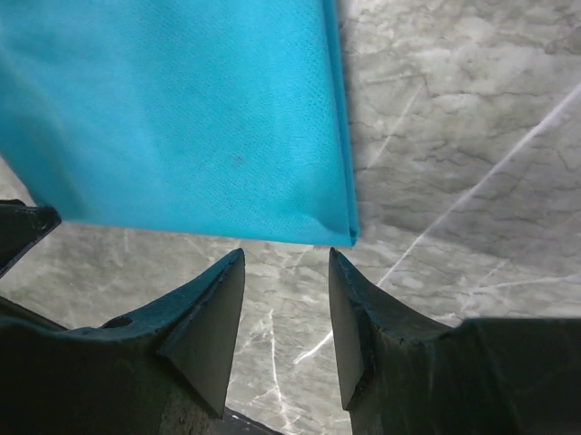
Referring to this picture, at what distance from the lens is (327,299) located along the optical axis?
0.680 ft

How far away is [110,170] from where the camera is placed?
8.10 inches

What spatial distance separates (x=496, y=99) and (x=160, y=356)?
0.134 metres

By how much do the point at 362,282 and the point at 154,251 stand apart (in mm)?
187

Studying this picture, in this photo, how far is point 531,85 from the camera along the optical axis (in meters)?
0.121

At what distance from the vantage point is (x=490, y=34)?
0.390 ft

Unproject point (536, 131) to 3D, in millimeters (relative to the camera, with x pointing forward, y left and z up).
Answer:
(127, -86, 30)

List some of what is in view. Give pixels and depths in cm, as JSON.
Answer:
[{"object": "shirt", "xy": [182, 119], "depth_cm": 17.1}]

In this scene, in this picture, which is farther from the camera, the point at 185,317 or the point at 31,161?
the point at 31,161

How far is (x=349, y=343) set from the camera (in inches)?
3.51

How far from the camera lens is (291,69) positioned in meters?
0.142

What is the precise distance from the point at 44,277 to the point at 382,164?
0.343m

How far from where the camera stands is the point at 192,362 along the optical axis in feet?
0.263

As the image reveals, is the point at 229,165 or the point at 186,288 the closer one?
the point at 186,288

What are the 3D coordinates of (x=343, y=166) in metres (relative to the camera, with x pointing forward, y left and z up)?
(0.159, -0.020, 0.022)

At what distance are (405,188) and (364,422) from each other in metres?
0.103

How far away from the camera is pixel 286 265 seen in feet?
0.677

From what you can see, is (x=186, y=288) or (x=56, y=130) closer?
(x=186, y=288)
